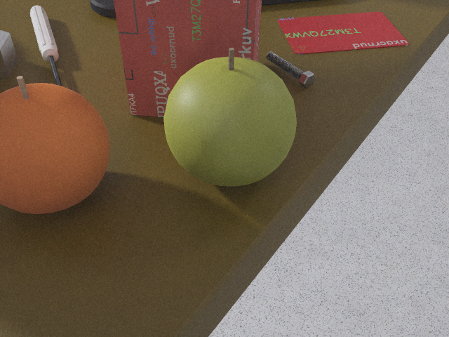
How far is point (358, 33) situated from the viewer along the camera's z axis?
374mm

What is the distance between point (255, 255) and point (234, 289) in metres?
0.02

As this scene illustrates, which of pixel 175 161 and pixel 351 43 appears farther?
pixel 351 43

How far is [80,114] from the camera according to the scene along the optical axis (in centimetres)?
21.8

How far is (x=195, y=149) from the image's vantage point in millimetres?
222

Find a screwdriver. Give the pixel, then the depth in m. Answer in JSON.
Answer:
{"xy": [45, 39], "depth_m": 0.343}

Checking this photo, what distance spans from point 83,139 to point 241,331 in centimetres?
92.7

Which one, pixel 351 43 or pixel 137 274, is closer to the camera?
pixel 137 274

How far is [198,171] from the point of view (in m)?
0.23

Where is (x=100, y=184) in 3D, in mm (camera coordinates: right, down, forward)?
(-63, 8, 255)

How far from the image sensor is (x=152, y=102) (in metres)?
0.29

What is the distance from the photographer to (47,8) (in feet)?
1.32

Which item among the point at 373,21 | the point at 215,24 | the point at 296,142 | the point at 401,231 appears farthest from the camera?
the point at 401,231

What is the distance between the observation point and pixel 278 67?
1.114ft

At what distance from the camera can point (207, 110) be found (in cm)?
21.6

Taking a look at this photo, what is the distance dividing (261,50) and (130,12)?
0.414 feet

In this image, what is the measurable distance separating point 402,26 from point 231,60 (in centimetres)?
21.9

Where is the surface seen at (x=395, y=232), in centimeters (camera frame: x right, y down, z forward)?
(43.2, 16.2, 126.7)
